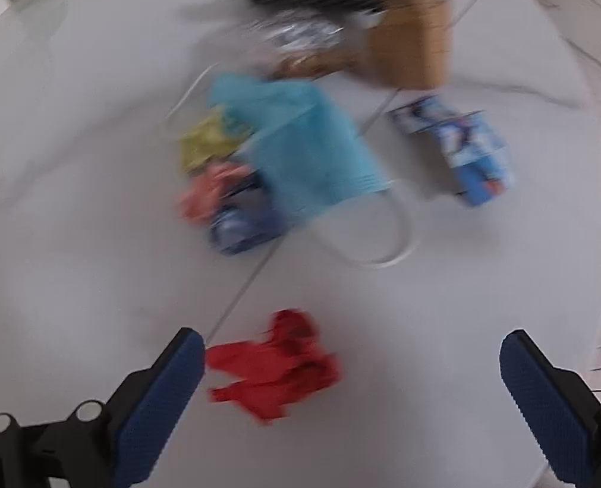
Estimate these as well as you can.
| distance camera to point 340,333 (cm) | 20.3 |
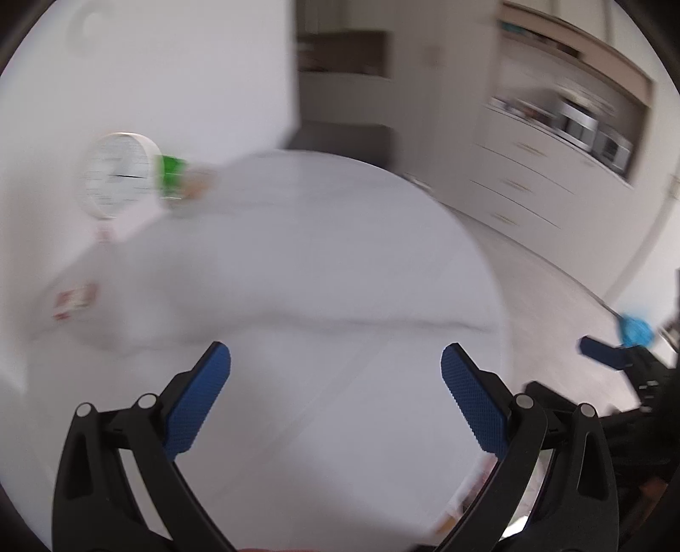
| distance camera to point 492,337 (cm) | 37.8 |
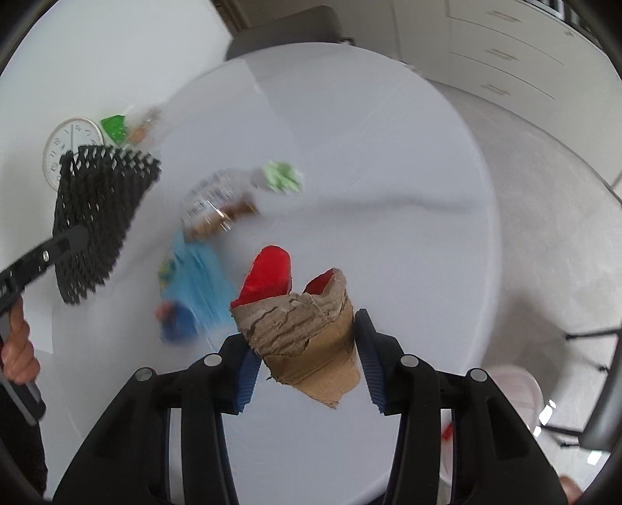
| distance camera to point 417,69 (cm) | 123.4 |
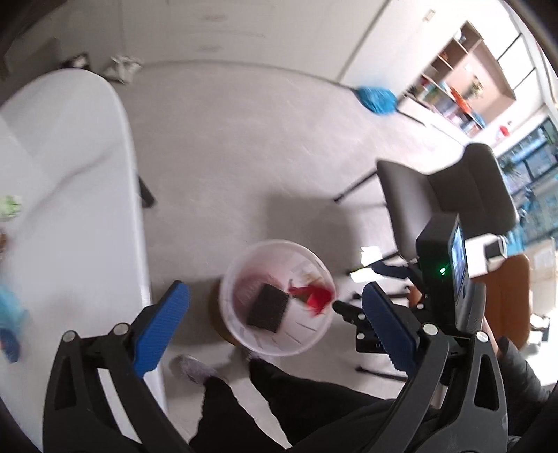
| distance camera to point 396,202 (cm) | 73.1 |
